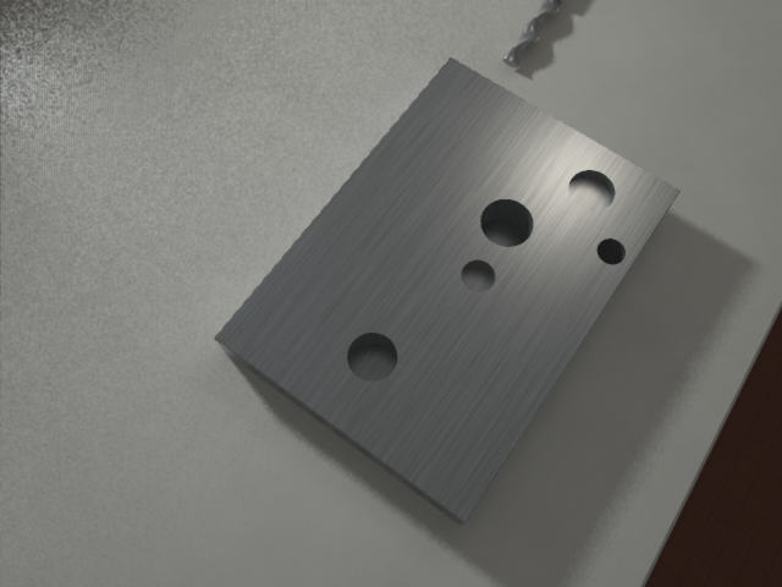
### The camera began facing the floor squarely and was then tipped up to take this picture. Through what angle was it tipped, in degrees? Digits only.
21

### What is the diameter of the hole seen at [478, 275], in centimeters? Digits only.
1.7

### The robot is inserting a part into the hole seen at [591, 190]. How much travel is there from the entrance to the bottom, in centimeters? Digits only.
0.8

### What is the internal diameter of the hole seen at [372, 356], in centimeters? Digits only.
2.4

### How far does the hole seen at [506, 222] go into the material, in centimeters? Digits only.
2.3

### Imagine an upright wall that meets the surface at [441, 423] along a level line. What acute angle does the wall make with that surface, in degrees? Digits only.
90

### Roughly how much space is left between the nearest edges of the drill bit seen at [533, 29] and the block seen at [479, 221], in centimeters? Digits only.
3.1

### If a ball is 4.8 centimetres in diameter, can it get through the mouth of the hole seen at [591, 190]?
no

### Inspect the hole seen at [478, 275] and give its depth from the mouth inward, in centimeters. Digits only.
0.9

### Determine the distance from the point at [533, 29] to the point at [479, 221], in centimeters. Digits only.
14.5

